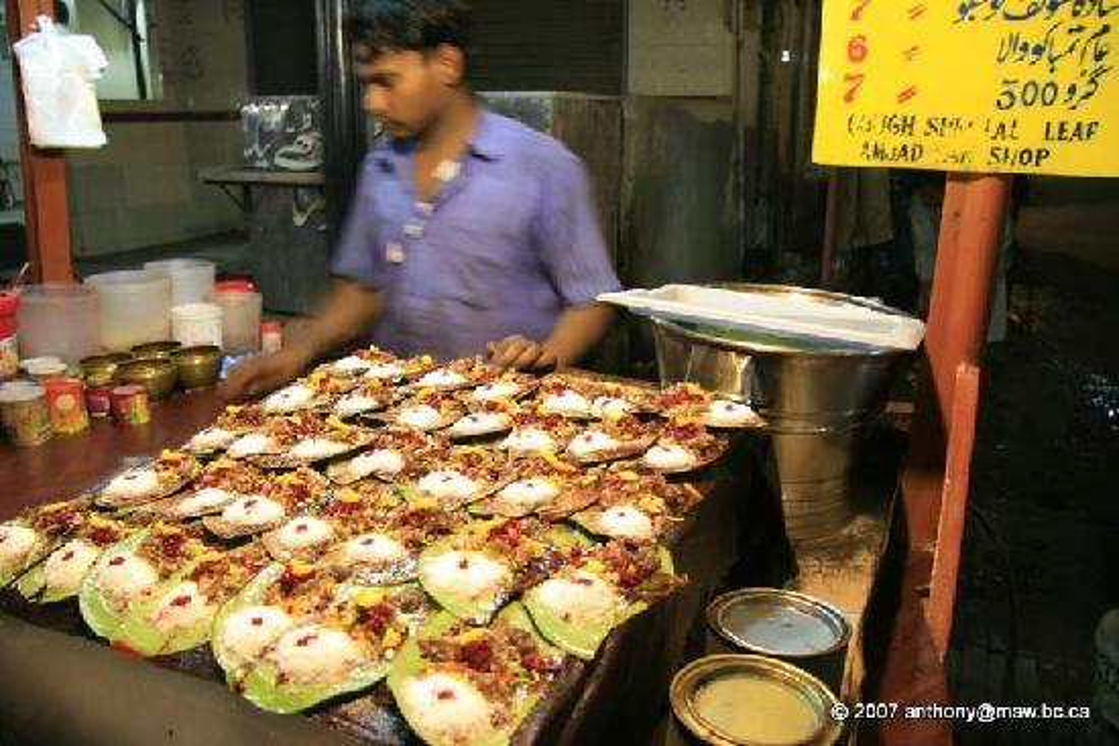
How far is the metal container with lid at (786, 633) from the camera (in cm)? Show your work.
Endpoints: (705, 612), (846, 658)
Actual size ≈ 32.5 cm
Apparent size = √((846 − 705)² + (658 − 612)²) = 148 px
Focal length ≈ 860 px
Depth = focal length × actual size ÷ apparent size = 860 × 32.5 ÷ 148 = 188.9 cm
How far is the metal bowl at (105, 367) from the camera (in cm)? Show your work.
Endpoints: (80, 359), (131, 358)
Actual size ≈ 18.9 cm
Apparent size = √((131 − 80)² + (359 − 358)²) = 51 px
Depth = focal length × actual size ÷ apparent size = 860 × 18.9 ÷ 51 = 318.7 cm
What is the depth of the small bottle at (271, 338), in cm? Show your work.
Endpoints: (271, 320), (271, 352)
Actual size ≈ 14.2 cm
Apparent size = 352 − 320 = 32 px
Depth = focal length × actual size ÷ apparent size = 860 × 14.2 ÷ 32 = 381.6 cm
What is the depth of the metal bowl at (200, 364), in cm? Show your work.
Endpoints: (170, 356), (223, 356)
Actual size ≈ 20.2 cm
Apparent size = 223 − 170 = 53 px
Depth = focal length × actual size ÷ apparent size = 860 × 20.2 ÷ 53 = 327.8 cm
